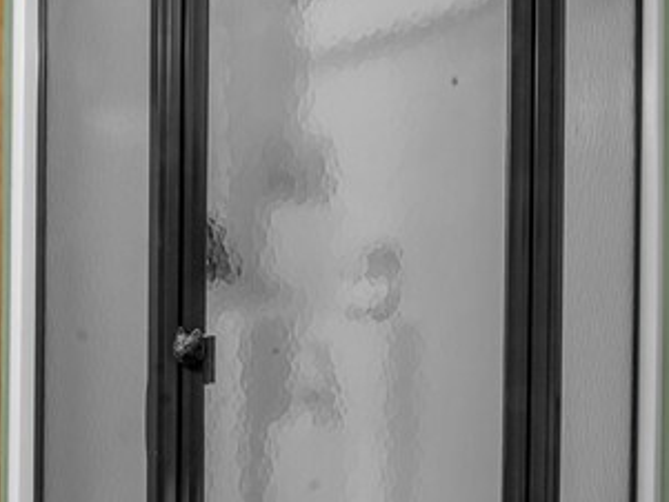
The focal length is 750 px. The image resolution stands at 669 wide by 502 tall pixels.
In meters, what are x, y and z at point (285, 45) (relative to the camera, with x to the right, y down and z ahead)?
(-0.08, -0.31, 1.16)

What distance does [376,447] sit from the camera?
3.88 feet

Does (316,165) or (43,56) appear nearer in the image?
(316,165)

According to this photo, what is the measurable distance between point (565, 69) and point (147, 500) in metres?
0.92

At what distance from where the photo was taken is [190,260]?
1.11 meters

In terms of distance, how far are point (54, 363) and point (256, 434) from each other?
1.62 feet

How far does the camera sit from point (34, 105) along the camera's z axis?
144 cm

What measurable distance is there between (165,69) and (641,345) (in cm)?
104

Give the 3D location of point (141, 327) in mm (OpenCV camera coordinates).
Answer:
(-316, 125, 1185)

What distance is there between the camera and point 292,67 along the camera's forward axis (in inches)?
45.6

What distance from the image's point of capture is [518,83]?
113 centimetres

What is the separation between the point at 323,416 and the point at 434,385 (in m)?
0.18

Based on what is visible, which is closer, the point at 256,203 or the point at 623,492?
the point at 256,203

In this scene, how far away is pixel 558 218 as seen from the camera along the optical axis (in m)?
1.15

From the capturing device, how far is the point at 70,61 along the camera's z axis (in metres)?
1.38

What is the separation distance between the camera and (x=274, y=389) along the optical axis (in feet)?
3.80

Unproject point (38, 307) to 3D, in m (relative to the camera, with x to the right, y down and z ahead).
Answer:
(-0.59, 0.11, 1.42)

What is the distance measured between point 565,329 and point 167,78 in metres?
0.72

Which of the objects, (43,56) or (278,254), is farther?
(43,56)

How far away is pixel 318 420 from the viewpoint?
1.17m

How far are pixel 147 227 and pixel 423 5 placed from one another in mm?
538
